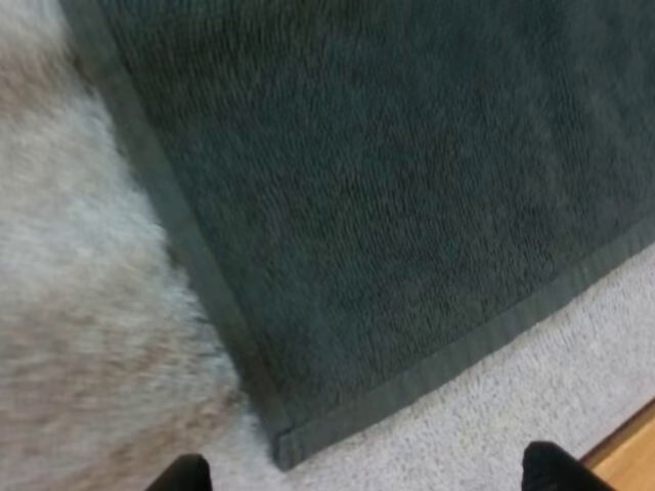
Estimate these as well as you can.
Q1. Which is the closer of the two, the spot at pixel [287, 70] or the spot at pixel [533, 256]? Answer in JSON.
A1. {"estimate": "spot at pixel [287, 70]"}

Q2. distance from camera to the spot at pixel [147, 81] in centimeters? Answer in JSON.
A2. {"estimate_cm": 15.0}

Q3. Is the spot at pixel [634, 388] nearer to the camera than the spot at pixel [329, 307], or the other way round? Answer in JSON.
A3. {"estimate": "spot at pixel [329, 307]"}

